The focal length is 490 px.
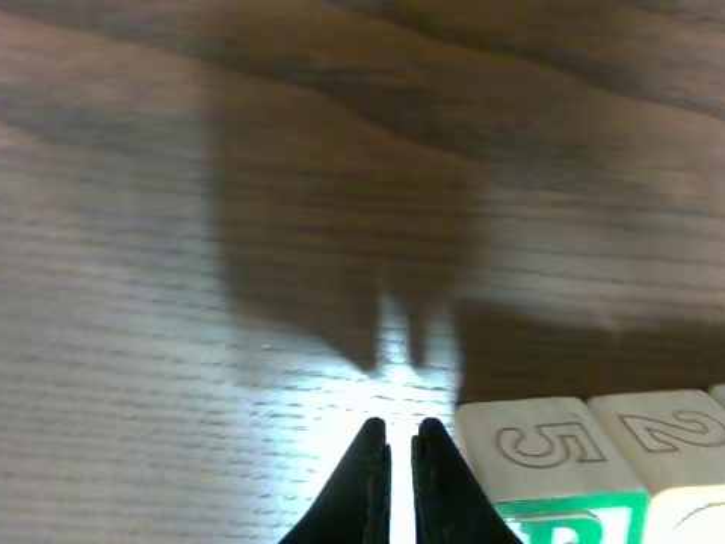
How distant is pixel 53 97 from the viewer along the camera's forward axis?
9.1 centimetres

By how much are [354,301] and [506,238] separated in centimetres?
3.4

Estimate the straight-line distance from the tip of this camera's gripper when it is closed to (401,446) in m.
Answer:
0.021

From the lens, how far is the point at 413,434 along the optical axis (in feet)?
0.373

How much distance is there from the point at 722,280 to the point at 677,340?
0.64 inches

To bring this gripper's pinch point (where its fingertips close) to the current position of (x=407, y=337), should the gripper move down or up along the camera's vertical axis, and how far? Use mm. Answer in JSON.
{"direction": "up", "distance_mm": 20}

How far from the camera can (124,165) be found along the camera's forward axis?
0.094 m

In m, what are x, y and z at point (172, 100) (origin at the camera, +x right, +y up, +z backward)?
(-0.034, 0.031, -0.091)

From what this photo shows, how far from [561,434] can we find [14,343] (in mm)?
114

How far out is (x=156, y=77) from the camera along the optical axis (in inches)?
3.52

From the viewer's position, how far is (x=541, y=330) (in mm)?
105

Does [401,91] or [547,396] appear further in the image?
[547,396]

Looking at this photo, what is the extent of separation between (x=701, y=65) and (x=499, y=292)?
5.8cm

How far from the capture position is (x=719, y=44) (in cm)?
8.7

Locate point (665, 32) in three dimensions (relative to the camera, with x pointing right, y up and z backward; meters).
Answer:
(0.056, 0.044, -0.086)

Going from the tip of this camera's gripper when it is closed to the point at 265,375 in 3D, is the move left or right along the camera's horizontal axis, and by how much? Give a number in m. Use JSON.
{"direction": "left", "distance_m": 0.027}

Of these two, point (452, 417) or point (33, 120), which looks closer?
point (33, 120)

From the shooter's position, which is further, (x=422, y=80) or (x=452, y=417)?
(x=452, y=417)

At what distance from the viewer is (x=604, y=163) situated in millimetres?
94

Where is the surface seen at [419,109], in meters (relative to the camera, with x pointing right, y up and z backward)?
(0.011, 0.030, -0.091)

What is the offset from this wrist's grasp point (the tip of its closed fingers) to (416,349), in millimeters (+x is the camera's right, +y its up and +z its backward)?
(6, 17, -12)

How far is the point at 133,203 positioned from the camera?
0.097 metres

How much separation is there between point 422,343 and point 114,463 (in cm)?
7.6

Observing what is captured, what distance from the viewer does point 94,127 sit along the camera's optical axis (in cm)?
9.2

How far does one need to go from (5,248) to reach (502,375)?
10.5cm
